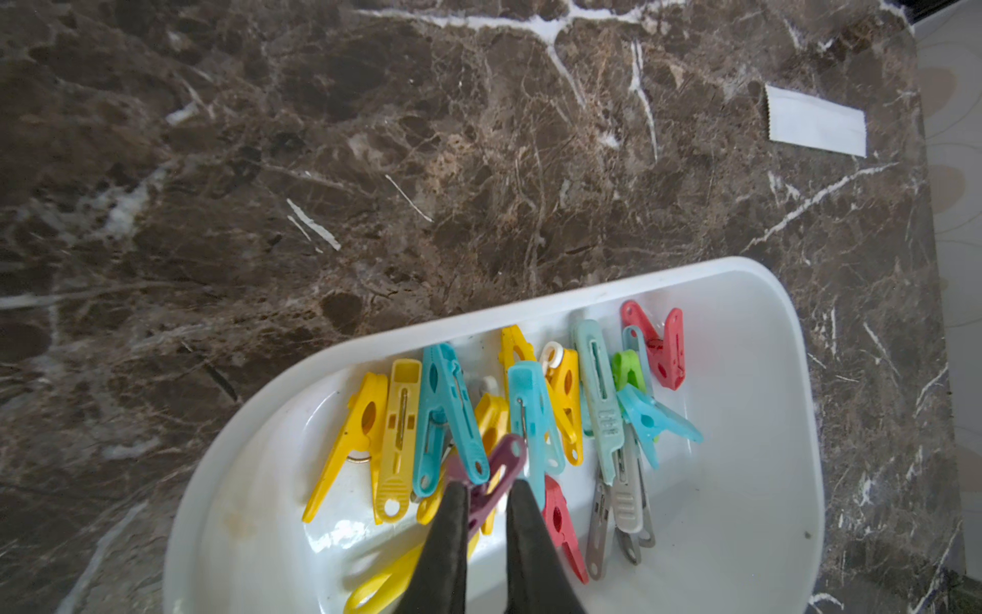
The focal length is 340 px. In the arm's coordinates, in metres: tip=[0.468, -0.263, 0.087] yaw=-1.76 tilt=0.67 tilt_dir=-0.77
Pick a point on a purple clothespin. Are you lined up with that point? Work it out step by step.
Purple clothespin: pixel (504, 462)
Going straight down, the gripper lands at: (444, 456)
Offset right in the picture ≈ 0.019 m
Offset up in the picture ≈ 0.000 m
Picture right, in the arm's axes = (cos(yaw), sin(yaw)) = (cos(-1.76), sin(-1.76)) = (-0.188, -0.982)
Picture up, in the arm's axes = (-sin(yaw), cos(yaw)) = (0.982, -0.188)
Move = offset right × picture right + offset up × picture up = 0.019 × (-0.188, -0.982) + 0.000 × (0.982, -0.188) = (-0.004, -0.019) m
Goal = tip + move = (0.468, -0.263) + (-0.004, -0.019) = (0.464, -0.282) m
Length of the move = √((-0.004)² + (-0.019)²) = 0.019 m
Lined up (within 0.02 m)? 0.019 < 0.02, so yes
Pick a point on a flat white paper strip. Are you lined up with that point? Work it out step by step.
Flat white paper strip: pixel (817, 123)
Going straight down, the gripper lands at: (444, 456)
Offset right in the picture ≈ 0.331 m
Offset up in the picture ≈ 0.213 m
Picture right, in the arm's axes = (cos(yaw), sin(yaw)) = (cos(-1.76), sin(-1.76)) = (-0.188, -0.982)
Picture up, in the arm's axes = (-sin(yaw), cos(yaw)) = (0.982, -0.188)
Move = offset right × picture right + offset up × picture up = 0.331 × (-0.188, -0.982) + 0.213 × (0.982, -0.188) = (0.147, -0.365) m
Goal = tip + move = (0.468, -0.263) + (0.147, -0.365) = (0.615, -0.628) m
Length of the move = √(0.147² + (-0.365)²) = 0.393 m
Lined up (within 0.02 m)? 0.393 ≥ 0.02, so no
